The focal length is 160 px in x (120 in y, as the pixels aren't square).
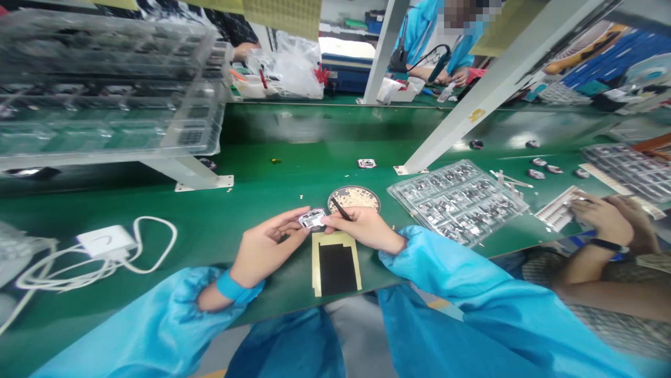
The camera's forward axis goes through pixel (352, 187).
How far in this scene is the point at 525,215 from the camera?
1.463 ft

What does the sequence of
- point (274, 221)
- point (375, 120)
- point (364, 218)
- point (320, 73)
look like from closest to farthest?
point (274, 221) → point (364, 218) → point (320, 73) → point (375, 120)

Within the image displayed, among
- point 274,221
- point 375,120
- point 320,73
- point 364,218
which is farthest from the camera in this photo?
point 375,120

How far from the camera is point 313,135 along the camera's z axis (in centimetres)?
73.8

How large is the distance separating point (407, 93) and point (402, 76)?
116 mm

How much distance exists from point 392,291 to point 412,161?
0.376 m

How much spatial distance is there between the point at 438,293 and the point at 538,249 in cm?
70.0

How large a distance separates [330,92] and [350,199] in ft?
1.995

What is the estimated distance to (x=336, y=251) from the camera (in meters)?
0.306

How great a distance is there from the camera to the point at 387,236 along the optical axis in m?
0.257

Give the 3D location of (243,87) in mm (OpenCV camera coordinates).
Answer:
(-338, -410, 506)

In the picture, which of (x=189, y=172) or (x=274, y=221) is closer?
(x=274, y=221)

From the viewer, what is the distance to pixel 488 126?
1.108 meters

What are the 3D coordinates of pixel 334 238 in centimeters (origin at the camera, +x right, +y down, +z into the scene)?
(-3.6, 13.1, 31.4)

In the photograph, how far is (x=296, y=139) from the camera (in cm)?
71.8

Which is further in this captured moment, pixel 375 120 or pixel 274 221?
pixel 375 120

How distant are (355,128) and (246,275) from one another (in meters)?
0.774

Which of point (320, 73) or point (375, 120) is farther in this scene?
point (375, 120)

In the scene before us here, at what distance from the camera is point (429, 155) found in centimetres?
36.7

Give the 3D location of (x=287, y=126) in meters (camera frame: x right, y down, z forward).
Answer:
(-0.267, -0.331, 0.666)

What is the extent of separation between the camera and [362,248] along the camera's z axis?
33.0 cm

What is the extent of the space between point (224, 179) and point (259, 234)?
0.234 m

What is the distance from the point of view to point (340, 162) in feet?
1.459
